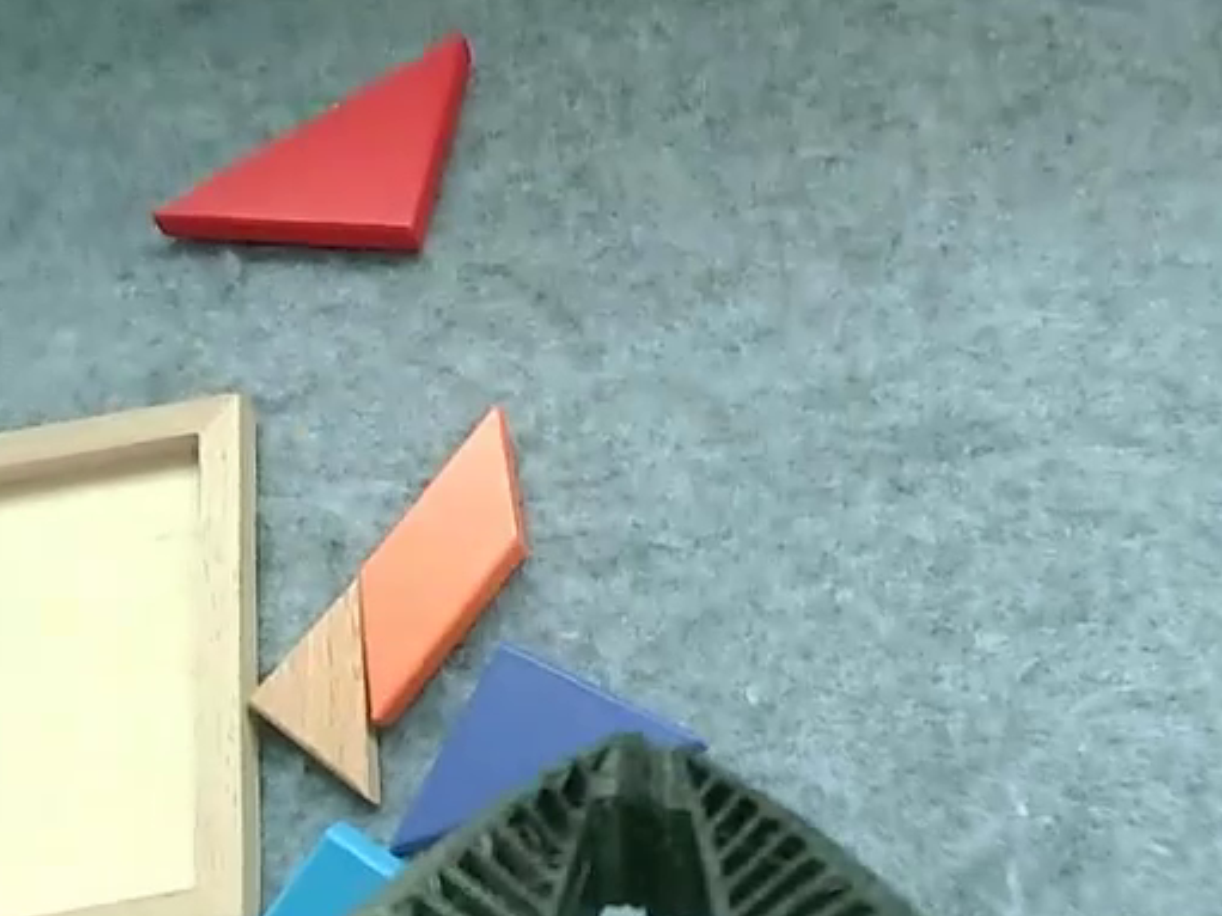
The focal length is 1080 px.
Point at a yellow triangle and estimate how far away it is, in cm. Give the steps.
Position in the image: (312, 697)
Edge pixels: (252, 705), (363, 692)
Apparent size = sqrt((363 - 252)**2 + (705 - 692)**2) = 112 px
True size ~ 2.3 cm
Distance from the camera = focal length * true size / apparent size = 1080 * 2.3 / 112 = 22.2 cm
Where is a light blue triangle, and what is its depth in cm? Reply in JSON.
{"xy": [343, 871], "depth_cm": 20.2}
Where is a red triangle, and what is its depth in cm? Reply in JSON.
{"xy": [347, 178], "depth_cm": 27.9}
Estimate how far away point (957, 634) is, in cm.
23.2
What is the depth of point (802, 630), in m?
0.234
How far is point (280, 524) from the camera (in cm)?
25.0
